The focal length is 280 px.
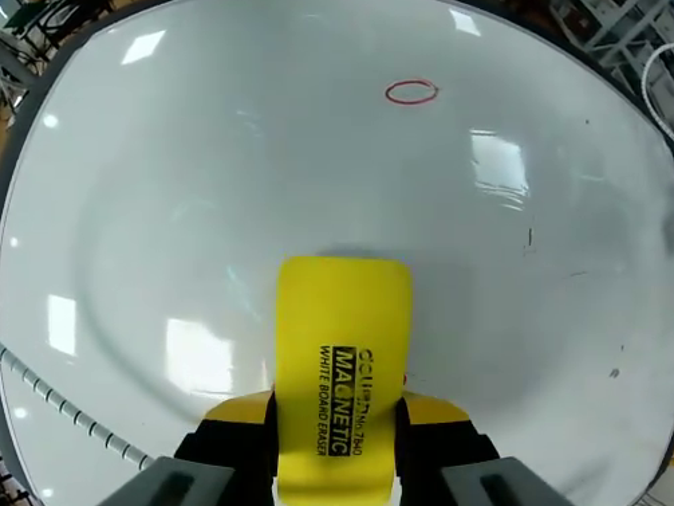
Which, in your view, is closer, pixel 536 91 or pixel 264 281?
pixel 264 281

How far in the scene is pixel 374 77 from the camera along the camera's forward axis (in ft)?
0.483

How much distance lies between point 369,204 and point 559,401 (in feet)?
0.556

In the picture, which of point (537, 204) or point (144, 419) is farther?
point (537, 204)

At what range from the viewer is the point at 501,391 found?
118 millimetres

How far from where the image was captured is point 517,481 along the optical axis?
42 mm

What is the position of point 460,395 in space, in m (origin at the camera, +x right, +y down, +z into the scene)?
(0.062, 0.070, 0.118)

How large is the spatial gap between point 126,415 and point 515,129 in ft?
0.974

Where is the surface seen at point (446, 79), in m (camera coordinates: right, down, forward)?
(0.071, -0.114, 0.150)

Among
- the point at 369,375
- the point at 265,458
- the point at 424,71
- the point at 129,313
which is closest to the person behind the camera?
the point at 265,458

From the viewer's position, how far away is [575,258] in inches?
5.24

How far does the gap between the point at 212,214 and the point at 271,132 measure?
53 millimetres

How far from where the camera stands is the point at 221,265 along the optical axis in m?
0.125

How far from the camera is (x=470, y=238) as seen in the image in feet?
0.432

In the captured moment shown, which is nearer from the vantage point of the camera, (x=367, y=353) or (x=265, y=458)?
(x=265, y=458)

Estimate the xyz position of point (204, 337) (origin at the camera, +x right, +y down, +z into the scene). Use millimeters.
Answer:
(-63, 39, 119)

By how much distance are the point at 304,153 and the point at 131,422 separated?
0.179 meters

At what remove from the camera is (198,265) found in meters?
0.125

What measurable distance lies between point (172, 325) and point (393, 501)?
150 millimetres

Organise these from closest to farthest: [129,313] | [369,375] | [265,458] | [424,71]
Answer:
[265,458] < [369,375] < [129,313] < [424,71]

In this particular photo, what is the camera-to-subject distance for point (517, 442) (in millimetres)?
113

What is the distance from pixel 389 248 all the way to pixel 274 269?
0.176 ft

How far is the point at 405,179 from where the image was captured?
13.6 centimetres
